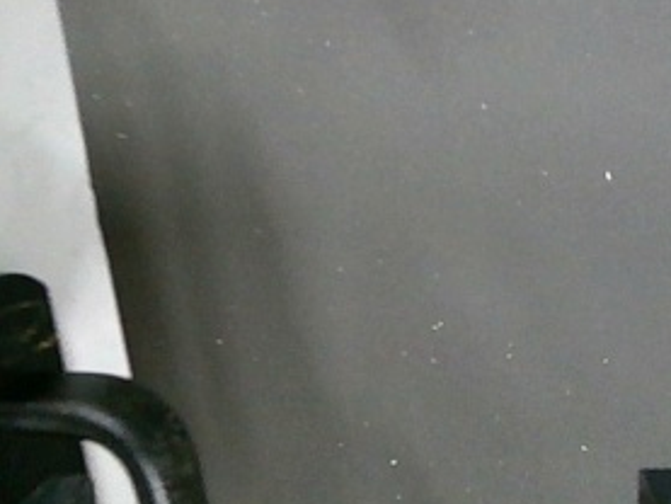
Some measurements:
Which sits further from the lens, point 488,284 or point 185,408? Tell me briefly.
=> Point 185,408, by depth.
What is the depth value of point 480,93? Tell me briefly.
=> That's 0.288m.
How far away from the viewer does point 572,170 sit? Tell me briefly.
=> Somewhere near 0.285m.
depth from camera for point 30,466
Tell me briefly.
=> That's 0.215m.
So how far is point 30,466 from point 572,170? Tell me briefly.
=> Around 0.172m, point to point.
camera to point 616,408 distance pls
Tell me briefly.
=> Roughly 0.306m from the viewpoint.
